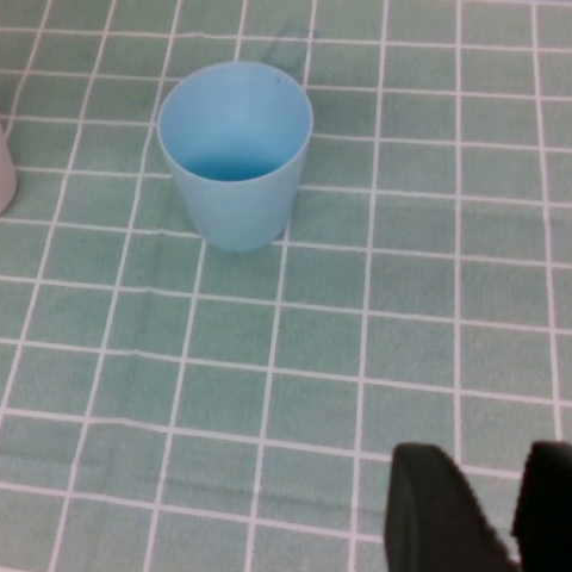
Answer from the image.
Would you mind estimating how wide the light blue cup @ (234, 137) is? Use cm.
I'd put it at 7.4 cm.
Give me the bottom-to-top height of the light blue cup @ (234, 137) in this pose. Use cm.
It's 8.7 cm tall.
